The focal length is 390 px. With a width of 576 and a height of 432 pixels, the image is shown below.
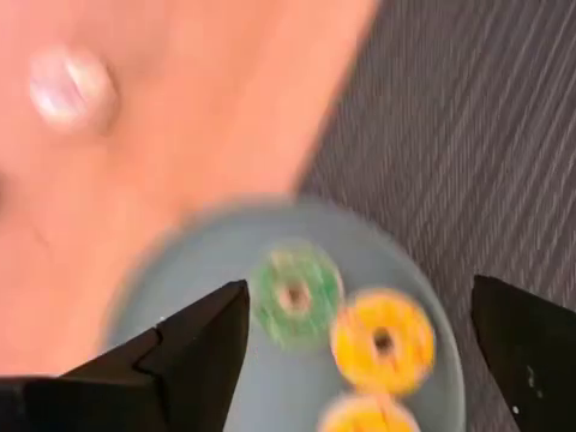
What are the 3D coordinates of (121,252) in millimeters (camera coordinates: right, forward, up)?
(-101, 245, -22)

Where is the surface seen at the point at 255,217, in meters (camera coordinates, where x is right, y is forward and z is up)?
(-0.017, 0.214, -0.001)

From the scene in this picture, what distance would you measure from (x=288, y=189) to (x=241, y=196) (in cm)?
2.8

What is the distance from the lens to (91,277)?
0.816 feet

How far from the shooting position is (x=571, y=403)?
0.210ft

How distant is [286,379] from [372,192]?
4.48 inches

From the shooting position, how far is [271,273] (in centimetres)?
20.8

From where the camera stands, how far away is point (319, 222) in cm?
20.1

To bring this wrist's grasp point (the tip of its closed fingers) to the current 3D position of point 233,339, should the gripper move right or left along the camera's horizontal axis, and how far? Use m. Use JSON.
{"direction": "left", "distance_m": 0.032}

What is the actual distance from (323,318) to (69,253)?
167 millimetres

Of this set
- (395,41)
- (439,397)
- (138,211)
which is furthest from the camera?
(138,211)

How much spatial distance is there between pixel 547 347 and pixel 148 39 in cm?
26.9

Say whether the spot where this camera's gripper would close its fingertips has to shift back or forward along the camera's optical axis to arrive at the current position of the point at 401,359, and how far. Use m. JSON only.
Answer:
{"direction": "forward", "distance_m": 0.076}

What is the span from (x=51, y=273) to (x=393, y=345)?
21.4 centimetres

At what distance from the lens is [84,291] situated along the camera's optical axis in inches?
9.80

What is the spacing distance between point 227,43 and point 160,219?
4.51 inches

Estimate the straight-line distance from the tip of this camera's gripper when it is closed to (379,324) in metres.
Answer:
0.091

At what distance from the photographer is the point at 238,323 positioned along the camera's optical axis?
95 mm

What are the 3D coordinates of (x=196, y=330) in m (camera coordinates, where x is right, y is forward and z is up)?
(-0.017, 0.075, -0.022)

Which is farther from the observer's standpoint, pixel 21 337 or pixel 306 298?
pixel 21 337

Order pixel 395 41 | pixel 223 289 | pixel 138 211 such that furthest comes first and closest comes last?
pixel 138 211
pixel 395 41
pixel 223 289

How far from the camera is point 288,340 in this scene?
7.88 inches

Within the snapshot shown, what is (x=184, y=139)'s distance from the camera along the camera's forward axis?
0.243m

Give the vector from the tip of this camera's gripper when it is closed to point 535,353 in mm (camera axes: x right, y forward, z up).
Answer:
(30, -35, -7)

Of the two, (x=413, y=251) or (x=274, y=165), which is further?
(x=274, y=165)

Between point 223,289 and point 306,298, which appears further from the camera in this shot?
point 306,298

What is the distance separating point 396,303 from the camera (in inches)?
7.36
